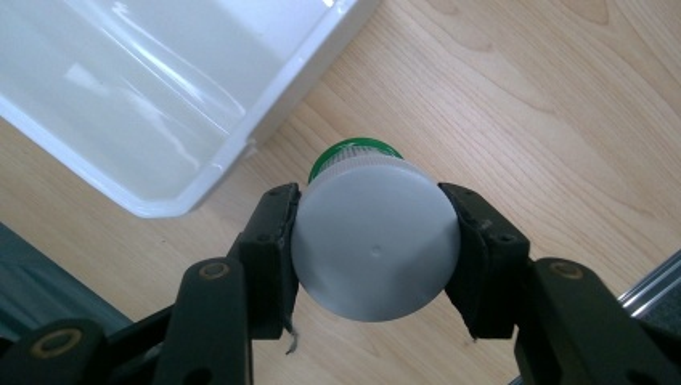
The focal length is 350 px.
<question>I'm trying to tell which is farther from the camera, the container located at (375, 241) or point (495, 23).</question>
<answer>Point (495, 23).</answer>
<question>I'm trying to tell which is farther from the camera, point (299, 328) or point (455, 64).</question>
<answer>Point (299, 328).</answer>
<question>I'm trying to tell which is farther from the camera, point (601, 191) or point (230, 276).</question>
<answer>Point (601, 191).</answer>
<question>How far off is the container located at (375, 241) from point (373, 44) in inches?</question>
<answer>7.6 in.</answer>
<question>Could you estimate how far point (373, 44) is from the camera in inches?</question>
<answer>9.4 in.</answer>
